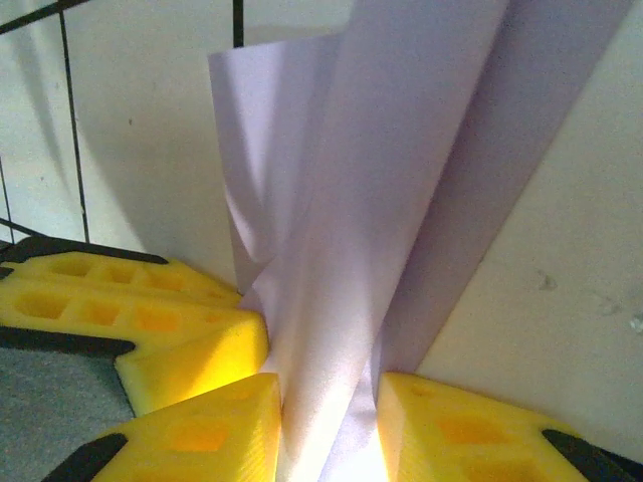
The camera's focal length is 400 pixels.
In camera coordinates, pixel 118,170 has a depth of 5.8 inches.
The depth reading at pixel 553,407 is 2.8 inches.
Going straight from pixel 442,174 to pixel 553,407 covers 1.9 inches.
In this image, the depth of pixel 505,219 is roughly 2.8 inches.
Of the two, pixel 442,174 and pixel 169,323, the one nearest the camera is pixel 442,174.
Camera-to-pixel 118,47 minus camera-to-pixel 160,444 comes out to 2.8 inches.
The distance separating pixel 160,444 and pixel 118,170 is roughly 4.5 inches.
